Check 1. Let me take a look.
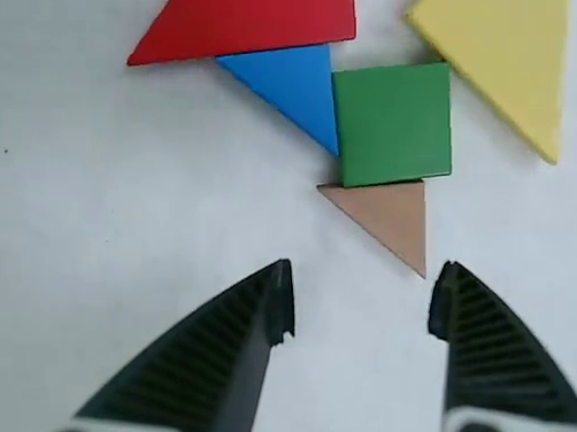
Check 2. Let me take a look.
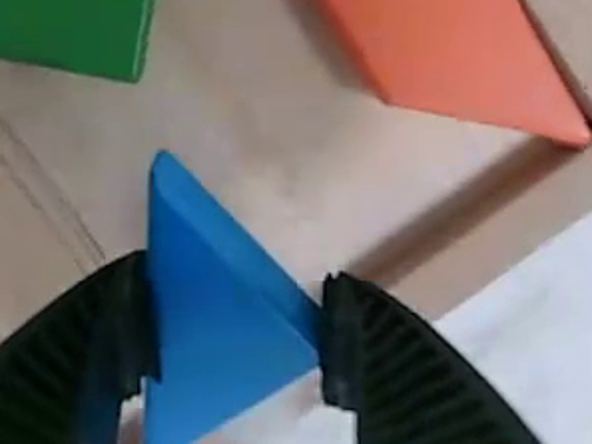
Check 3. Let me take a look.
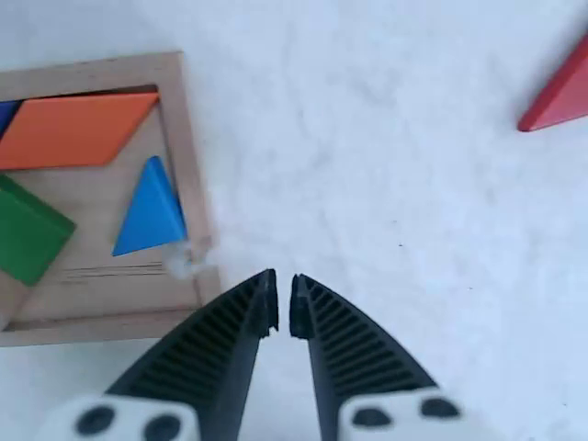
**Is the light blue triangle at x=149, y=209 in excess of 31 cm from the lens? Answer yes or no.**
No.

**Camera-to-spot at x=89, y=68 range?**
Around 13.7 cm.

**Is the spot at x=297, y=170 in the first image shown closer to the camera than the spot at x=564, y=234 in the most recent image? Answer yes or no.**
Yes.

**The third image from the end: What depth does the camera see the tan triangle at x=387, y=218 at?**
Around 16.3 cm.

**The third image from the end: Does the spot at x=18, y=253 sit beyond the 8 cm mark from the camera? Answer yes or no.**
Yes.

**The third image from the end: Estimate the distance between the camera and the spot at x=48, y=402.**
Around 20.7 cm.

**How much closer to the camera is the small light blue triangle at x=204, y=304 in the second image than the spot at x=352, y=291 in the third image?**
8.1 cm.

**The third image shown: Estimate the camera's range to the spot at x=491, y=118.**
Around 15.9 cm.

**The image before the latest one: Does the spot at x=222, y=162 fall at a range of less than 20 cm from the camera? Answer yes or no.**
Yes.

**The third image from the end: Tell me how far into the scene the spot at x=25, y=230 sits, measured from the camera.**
Around 17.8 cm.

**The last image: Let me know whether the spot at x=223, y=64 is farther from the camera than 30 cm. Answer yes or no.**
No.

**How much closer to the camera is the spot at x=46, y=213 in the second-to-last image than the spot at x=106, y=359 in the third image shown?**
7.6 cm.

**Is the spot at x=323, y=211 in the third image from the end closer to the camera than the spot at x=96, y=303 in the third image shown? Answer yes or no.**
Yes.

